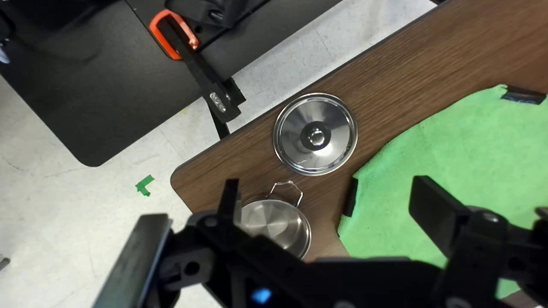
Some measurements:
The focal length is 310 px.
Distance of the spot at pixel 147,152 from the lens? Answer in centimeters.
Approximately 112.3 cm.
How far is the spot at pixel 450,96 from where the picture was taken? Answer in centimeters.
About 36.6 cm from the camera.
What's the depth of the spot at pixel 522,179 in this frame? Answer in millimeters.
Depth: 402 mm.
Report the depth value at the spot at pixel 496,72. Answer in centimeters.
35.9 cm, roughly.
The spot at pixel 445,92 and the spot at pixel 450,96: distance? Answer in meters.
That's roughly 0.008 m.
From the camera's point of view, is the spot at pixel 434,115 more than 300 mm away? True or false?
true
